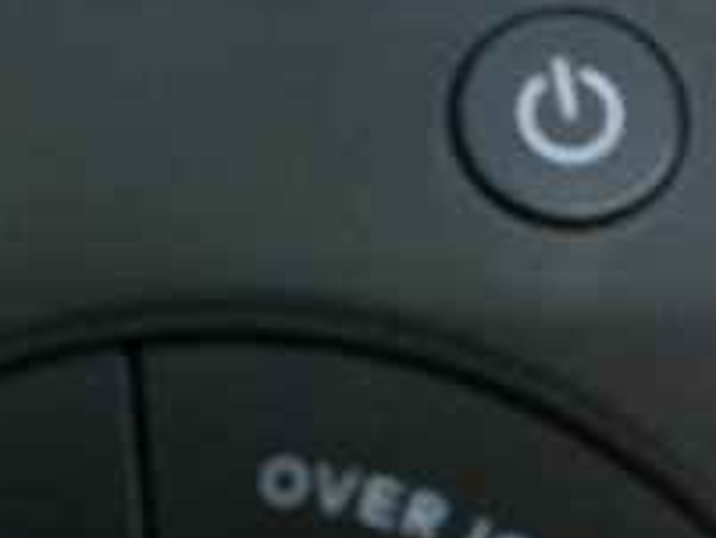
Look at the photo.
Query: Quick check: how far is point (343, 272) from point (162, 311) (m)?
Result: ~0.009 m
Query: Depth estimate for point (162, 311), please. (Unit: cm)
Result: ~5.4 cm
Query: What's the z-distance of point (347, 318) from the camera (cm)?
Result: ~5.4 cm
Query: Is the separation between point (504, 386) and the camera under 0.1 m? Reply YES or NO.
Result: YES
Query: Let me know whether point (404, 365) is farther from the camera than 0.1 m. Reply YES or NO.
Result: NO
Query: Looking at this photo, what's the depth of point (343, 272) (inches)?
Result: ~2.2 in
